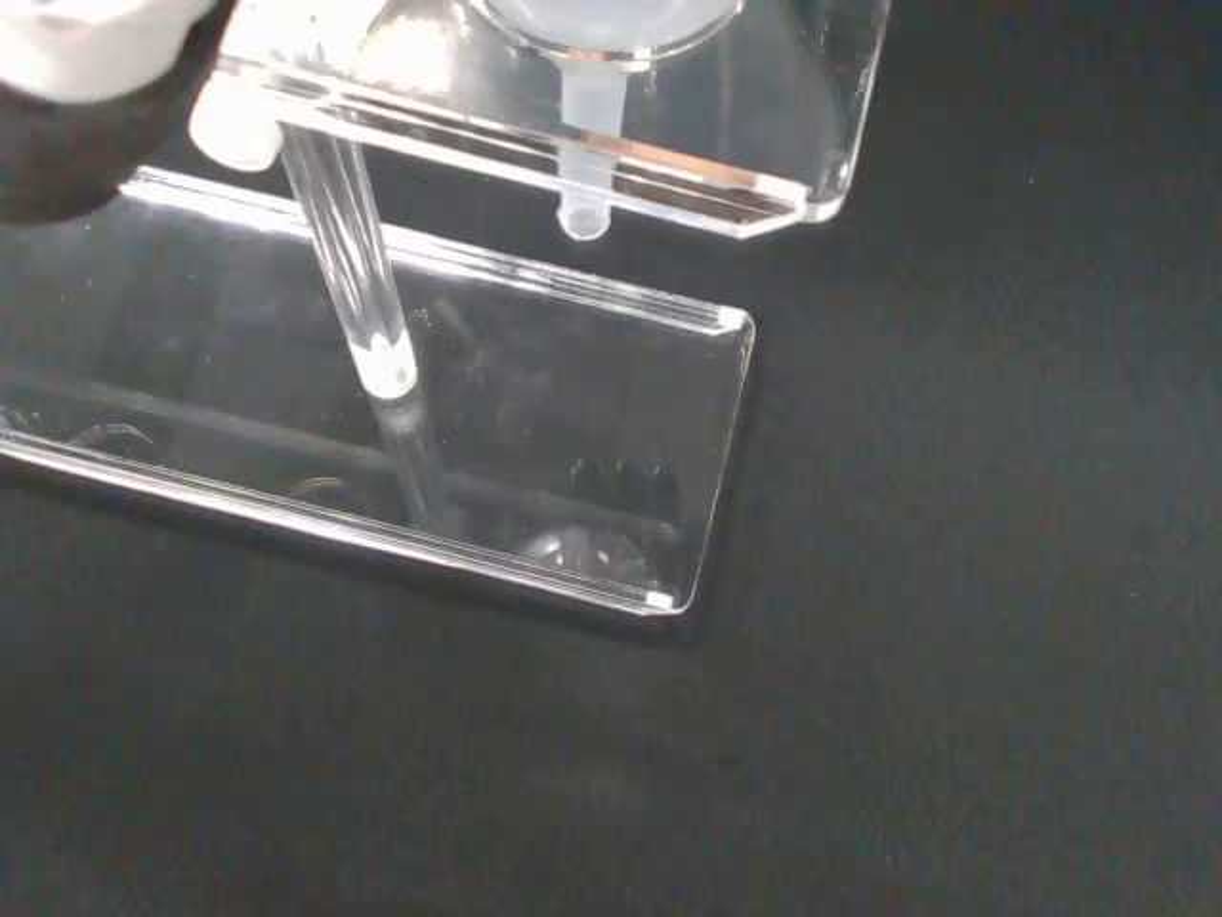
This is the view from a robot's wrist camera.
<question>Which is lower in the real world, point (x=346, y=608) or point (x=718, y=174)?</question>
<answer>point (x=346, y=608)</answer>
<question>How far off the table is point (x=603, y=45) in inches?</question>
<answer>about 7.1 inches</answer>
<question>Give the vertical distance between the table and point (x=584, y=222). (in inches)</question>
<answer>about 4.2 inches</answer>
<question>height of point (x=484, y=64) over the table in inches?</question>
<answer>about 6.9 inches</answer>
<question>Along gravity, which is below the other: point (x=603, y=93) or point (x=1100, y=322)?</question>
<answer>point (x=1100, y=322)</answer>
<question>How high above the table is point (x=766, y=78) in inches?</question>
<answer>about 7.0 inches</answer>
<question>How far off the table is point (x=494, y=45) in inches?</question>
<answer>about 6.9 inches</answer>
